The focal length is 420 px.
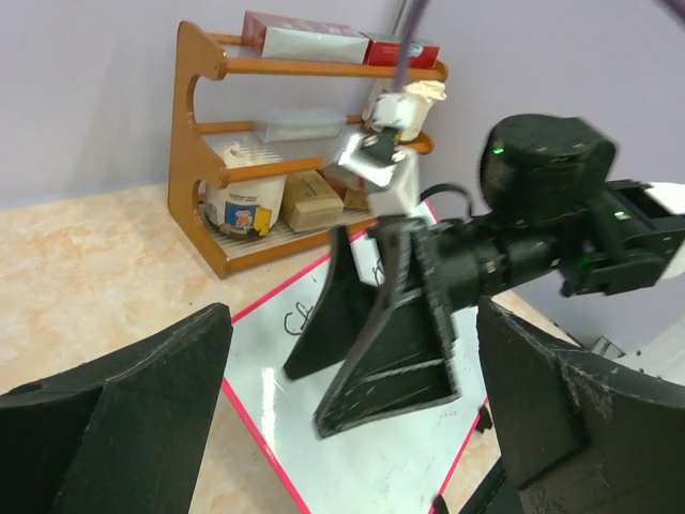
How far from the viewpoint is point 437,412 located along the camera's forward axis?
0.510 m

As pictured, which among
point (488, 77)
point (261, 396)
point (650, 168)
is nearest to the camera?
point (261, 396)

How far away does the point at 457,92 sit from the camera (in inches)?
34.73

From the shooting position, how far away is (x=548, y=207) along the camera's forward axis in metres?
0.260

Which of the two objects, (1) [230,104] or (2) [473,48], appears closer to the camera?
(1) [230,104]

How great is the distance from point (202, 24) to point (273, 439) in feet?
2.035

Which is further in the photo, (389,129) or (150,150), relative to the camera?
(150,150)

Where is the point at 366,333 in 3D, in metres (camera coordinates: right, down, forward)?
(0.010, 0.041, 0.227)

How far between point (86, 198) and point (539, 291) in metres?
0.886

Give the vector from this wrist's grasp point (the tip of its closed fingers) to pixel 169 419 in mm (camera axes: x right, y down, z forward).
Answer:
(-44, 20, -48)

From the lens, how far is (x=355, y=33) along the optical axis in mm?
666

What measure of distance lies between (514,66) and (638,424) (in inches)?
34.35

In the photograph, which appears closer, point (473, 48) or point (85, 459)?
point (85, 459)

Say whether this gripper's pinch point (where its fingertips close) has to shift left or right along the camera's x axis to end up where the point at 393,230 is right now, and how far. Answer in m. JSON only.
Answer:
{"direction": "right", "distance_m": 0.022}

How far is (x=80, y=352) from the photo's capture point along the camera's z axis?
19.31 inches

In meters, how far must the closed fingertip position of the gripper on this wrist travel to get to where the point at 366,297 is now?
0.163

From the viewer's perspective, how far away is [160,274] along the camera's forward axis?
613mm

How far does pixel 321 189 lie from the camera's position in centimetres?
78.4

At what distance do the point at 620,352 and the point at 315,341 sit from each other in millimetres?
766

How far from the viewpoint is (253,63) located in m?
0.528

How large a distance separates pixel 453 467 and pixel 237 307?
0.358 m

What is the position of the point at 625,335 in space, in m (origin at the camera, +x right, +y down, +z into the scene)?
(0.544, 0.153, 0.811)

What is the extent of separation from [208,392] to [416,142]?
80.3 centimetres

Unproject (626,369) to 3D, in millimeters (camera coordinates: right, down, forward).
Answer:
(57, 23, 85)

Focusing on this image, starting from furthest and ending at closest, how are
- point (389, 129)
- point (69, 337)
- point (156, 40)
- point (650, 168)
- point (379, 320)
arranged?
point (650, 168) > point (156, 40) > point (69, 337) > point (389, 129) > point (379, 320)

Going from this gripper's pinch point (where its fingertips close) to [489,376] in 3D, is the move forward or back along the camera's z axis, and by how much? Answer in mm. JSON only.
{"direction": "back", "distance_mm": 19}

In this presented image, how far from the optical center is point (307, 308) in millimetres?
424
